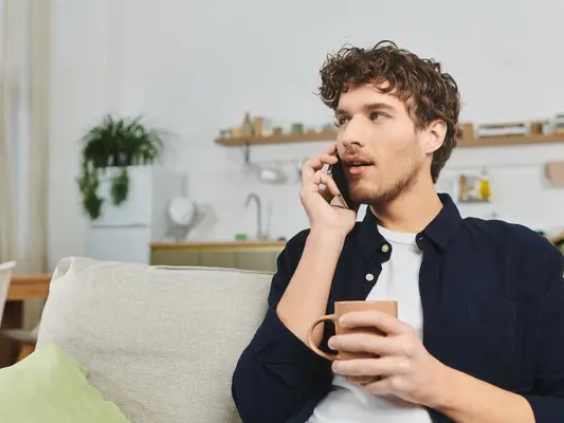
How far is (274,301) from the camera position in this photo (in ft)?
3.89

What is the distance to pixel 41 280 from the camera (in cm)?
316

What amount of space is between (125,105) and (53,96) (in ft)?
1.93

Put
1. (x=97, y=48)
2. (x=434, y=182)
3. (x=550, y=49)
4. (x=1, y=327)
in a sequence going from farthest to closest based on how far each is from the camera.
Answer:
(x=97, y=48) → (x=550, y=49) → (x=1, y=327) → (x=434, y=182)

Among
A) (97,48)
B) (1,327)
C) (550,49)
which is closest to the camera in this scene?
(1,327)

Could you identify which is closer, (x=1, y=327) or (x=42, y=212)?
(x=1, y=327)

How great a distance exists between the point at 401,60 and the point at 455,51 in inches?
151

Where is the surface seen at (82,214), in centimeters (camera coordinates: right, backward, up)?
(-161, -548, -2)

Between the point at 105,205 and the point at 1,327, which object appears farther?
the point at 105,205

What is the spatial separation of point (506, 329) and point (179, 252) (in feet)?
12.3

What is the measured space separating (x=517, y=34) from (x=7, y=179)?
12.2 feet

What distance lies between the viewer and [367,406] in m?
1.04

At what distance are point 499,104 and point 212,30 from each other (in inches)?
90.0

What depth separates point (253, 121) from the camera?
17.0 feet

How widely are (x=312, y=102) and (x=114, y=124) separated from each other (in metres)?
1.54

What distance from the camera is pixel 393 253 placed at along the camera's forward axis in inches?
46.8

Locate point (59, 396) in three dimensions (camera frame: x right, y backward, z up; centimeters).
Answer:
(-39, -119, -32)

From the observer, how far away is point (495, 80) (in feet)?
15.5

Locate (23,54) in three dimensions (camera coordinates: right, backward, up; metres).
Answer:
(-1.95, -5.15, 1.19)

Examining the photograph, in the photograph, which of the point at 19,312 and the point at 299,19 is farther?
the point at 299,19

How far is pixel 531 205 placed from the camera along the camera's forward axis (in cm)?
464

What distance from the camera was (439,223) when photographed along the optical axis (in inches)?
46.5

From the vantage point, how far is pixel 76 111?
555 centimetres
